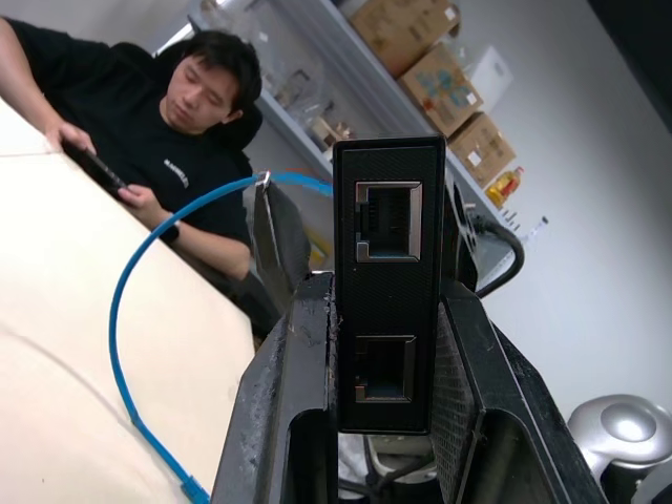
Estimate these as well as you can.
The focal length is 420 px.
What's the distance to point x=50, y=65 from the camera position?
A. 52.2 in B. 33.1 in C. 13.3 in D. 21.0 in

B. 33.1 in

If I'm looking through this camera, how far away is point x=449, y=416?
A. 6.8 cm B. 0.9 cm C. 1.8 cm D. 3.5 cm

A. 6.8 cm

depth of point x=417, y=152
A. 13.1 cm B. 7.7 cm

B. 7.7 cm

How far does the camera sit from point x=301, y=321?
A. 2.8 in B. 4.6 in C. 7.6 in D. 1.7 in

A. 2.8 in

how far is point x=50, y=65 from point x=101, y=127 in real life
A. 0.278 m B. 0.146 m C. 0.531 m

B. 0.146 m

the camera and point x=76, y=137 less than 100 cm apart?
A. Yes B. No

A. Yes

